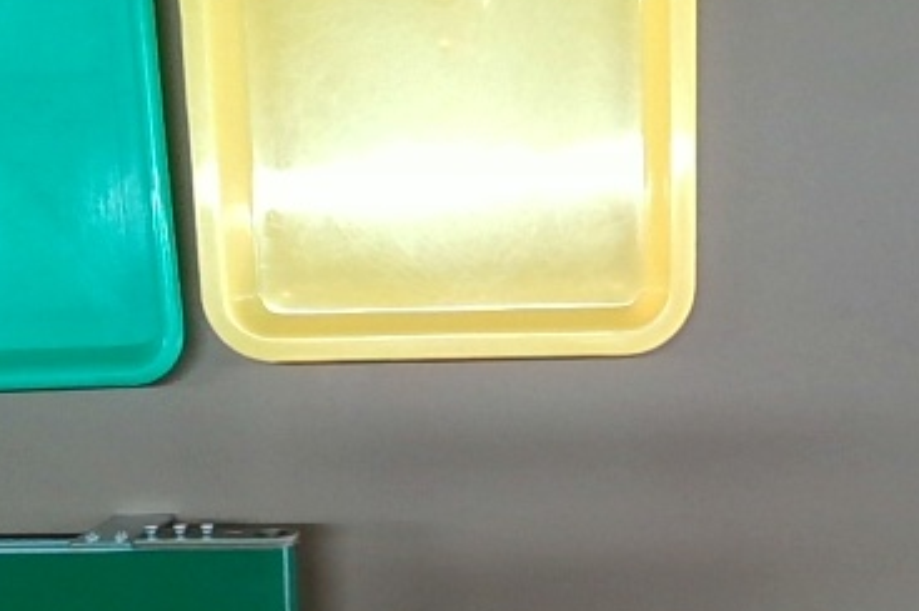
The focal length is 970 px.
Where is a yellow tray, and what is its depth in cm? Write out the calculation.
Location: (441, 31)
Endpoints: (189, 101), (692, 101)
Apparent size = 692 - 189 = 503 px
Actual size: about 26.2 cm
Distance from the camera = focal length * actual size / apparent size = 970 * 26.2 / 503 = 50.5 cm
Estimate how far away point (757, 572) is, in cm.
57.0
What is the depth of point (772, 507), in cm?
56.4
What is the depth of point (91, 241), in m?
0.535
